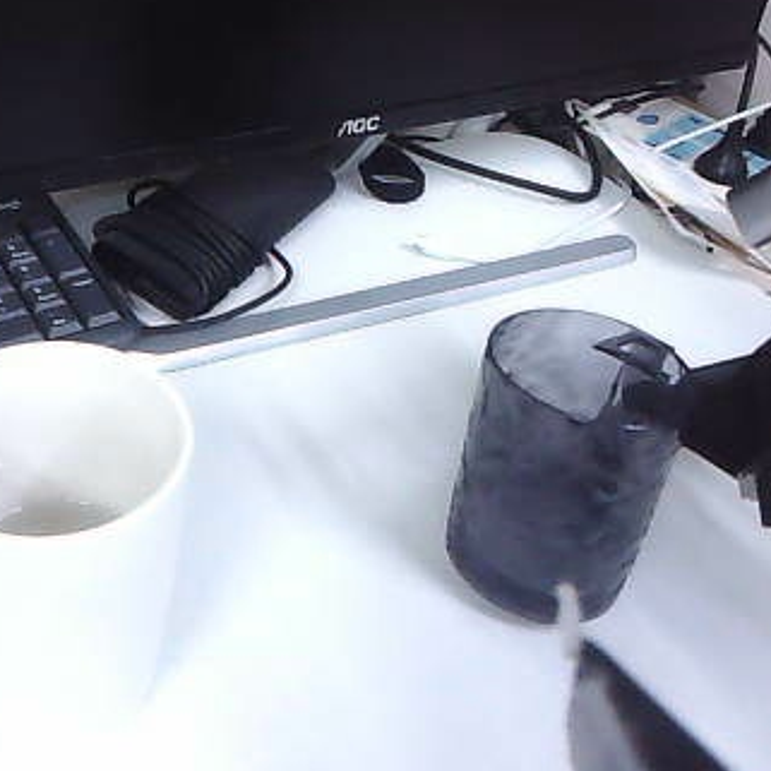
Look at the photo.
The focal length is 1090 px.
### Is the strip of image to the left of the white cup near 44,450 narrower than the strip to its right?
yes

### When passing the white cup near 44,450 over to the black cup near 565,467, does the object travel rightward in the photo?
yes

